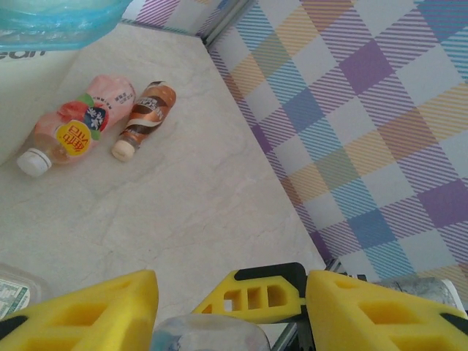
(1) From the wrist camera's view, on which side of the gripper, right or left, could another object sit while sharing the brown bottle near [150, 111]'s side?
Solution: Left.
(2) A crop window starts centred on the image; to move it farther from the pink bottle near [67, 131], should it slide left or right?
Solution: Right.
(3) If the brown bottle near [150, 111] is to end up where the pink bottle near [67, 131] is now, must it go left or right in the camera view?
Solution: Left.
